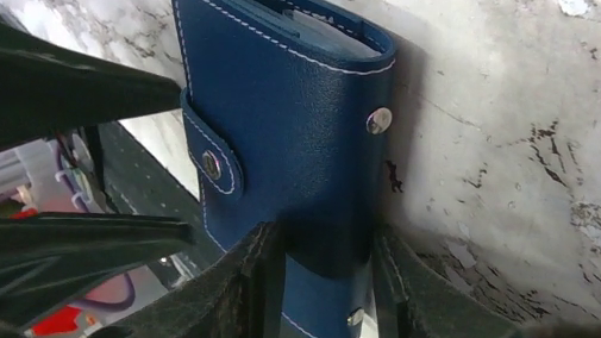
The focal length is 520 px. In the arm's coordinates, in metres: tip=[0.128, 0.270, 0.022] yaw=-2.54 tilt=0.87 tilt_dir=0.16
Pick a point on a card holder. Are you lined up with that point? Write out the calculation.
Card holder: at (288, 57)
Going straight down, the gripper lands at: (327, 232)
Gap right in the picture ≈ -0.001 m
Gap up in the picture ≈ 0.054 m
Picture right, in the arm's axes = (cos(yaw), sin(yaw)) = (cos(-2.54), sin(-2.54)) = (-0.824, -0.566)
Picture up, in the arm's axes = (-sin(yaw), cos(yaw)) = (0.566, -0.824)
Move = gap right × picture right + gap up × picture up = -0.001 × (-0.824, -0.566) + 0.054 × (0.566, -0.824) = (0.031, -0.044) m
New position = tip + move = (0.128, 0.270) + (0.031, -0.044) = (0.159, 0.226) m
Length of the move = √(0.031² + (-0.044)²) = 0.054 m
Lined up (within 0.02 m)? 0.054 ≥ 0.02, so no
